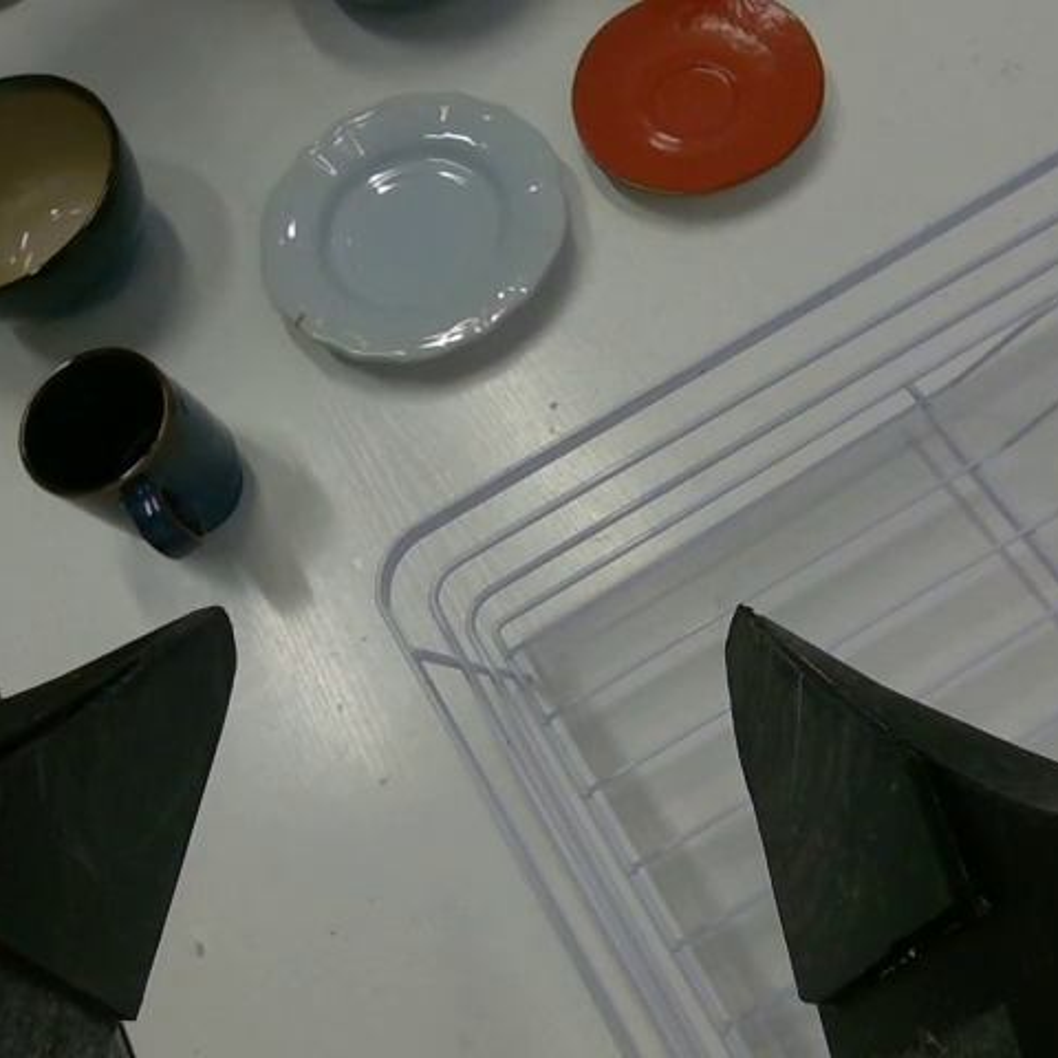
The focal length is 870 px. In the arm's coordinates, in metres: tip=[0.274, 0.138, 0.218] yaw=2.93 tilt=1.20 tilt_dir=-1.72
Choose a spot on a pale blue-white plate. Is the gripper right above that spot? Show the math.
Pale blue-white plate: at (417, 221)
Spot straight below the gripper: (580, 734)
Error right in the picture ≈ -0.074 m
Error up in the picture ≈ 0.245 m
Picture right, in the arm's axes = (cos(yaw), sin(yaw)) = (cos(2.93), sin(2.93)) = (-0.978, 0.210)
Picture up, in the arm's axes = (-sin(yaw), cos(yaw)) = (-0.210, -0.978)
Move = error right * picture right + error up * picture up = -0.074 * (-0.978, 0.210) + 0.245 * (-0.210, -0.978) = (0.021, -0.255) m
Target = tip + move = (0.274, 0.138) + (0.021, -0.255) = (0.295, -0.117) m
Distance to move = sqrt(0.021^2 + (-0.255)^2) = 0.256 m
Lined up (within 0.02 m)? 0.256 >= 0.02, so no
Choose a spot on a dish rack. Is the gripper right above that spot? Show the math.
Dish rack: at (933, 468)
Spot straight below the gripper: (580, 734)
Error right in the picture ≈ 0.148 m
Error up in the picture ≈ 0.105 m
Picture right, in the arm's axes = (cos(yaw), sin(yaw)) = (cos(2.93), sin(2.93)) = (-0.978, 0.210)
Picture up, in the arm's axes = (-sin(yaw), cos(yaw)) = (-0.210, -0.978)
Move = error right * picture right + error up * picture up = 0.148 * (-0.978, 0.210) + 0.105 * (-0.210, -0.978) = (-0.167, -0.072) m
Target = tip + move = (0.274, 0.138) + (-0.167, -0.072) = (0.107, 0.066) m
Distance to move = sqrt((-0.167)^2 + (-0.072)^2) = 0.182 m
Lined up (within 0.02 m)? 0.182 >= 0.02, so no
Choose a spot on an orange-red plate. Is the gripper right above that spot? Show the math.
Orange-red plate: at (697, 93)
Spot straight below the gripper: (580, 734)
Error right in the picture ≈ 0.064 m
Error up in the picture ≈ 0.301 m
Picture right, in the arm's axes = (cos(yaw), sin(yaw)) = (cos(2.93), sin(2.93)) = (-0.978, 0.210)
Picture up, in the arm's axes = (-sin(yaw), cos(yaw)) = (-0.210, -0.978)
Move = error right * picture right + error up * picture up = 0.064 * (-0.978, 0.210) + 0.301 * (-0.210, -0.978) = (-0.126, -0.281) m
Target = tip + move = (0.274, 0.138) + (-0.126, -0.281) = (0.148, -0.143) m
Distance to move = sqrt((-0.126)^2 + (-0.281)^2) = 0.308 m
Lined up (within 0.02 m)? 0.308 >= 0.02, so no
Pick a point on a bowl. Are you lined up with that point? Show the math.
Bowl: at (7, 214)
Spot straight below the gripper: (580, 734)
Error right in the picture ≈ -0.288 m
Error up in the picture ≈ 0.260 m
Picture right, in the arm's axes = (cos(yaw), sin(yaw)) = (cos(2.93), sin(2.93)) = (-0.978, 0.210)
Picture up, in the arm's axes = (-sin(yaw), cos(yaw)) = (-0.210, -0.978)
Move = error right * picture right + error up * picture up = -0.288 * (-0.978, 0.210) + 0.260 * (-0.210, -0.978) = (0.227, -0.315) m
Target = tip + move = (0.274, 0.138) + (0.227, -0.315) = (0.501, -0.177) m
Distance to move = sqrt(0.227^2 + (-0.315)^2) = 0.388 m
Lined up (within 0.02 m)? 0.388 >= 0.02, so no
